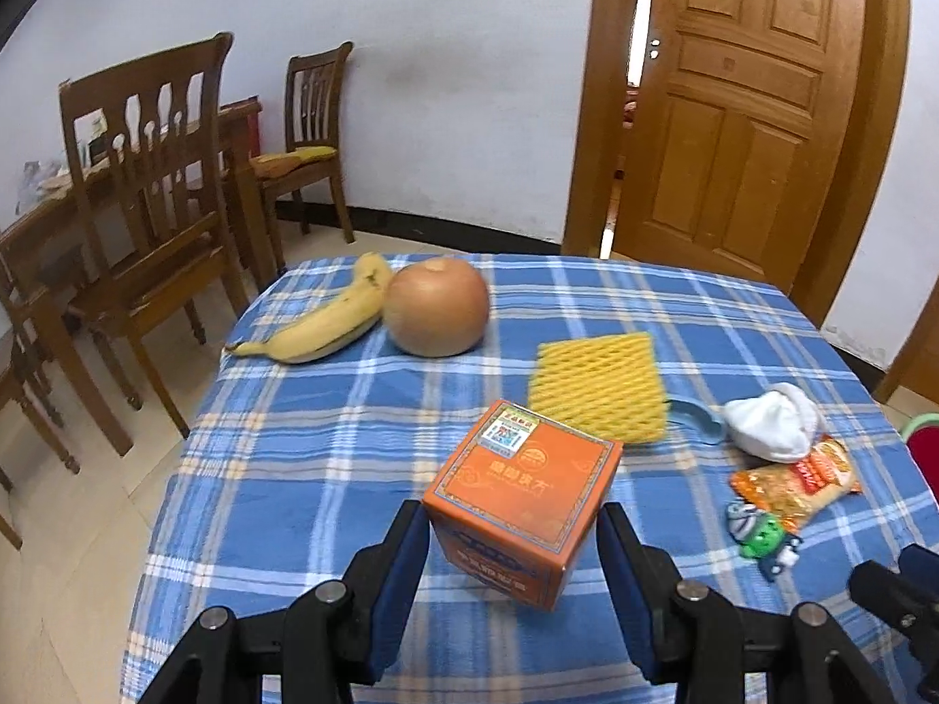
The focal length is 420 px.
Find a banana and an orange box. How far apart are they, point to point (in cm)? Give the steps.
Banana: at (331, 326), depth ≈ 26.0 cm
Orange box: at (512, 505), depth ≈ 11.0 cm
Offset across the image ≈ 14.7 cm
Depth offset = 26.0 - 11.0 = 15.0 cm
Distance = √(offset across the image² + depth offset²) = √(14.7² + 15.0²) = 21.0 cm
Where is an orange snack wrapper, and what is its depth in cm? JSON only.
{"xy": [792, 492], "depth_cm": 19.8}
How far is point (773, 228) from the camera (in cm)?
123.5
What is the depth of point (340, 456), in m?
0.21
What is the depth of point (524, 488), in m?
0.11
